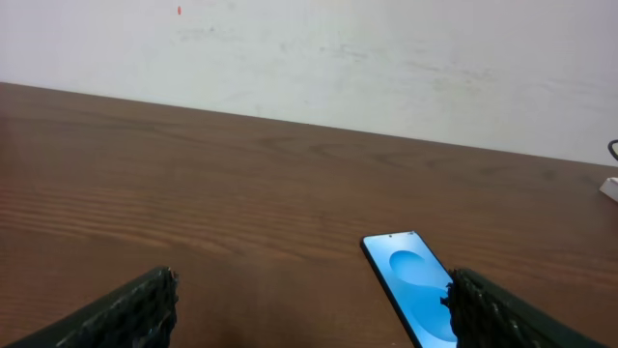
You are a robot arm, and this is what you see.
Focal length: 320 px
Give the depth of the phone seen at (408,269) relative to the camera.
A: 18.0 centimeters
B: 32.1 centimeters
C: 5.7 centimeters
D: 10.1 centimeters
B: 32.1 centimeters
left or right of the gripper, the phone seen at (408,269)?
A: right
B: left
A: right
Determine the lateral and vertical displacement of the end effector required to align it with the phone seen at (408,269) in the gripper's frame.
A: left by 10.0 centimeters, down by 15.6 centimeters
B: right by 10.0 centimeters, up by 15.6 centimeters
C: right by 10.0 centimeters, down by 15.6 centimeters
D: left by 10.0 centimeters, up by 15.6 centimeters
C: right by 10.0 centimeters, down by 15.6 centimeters
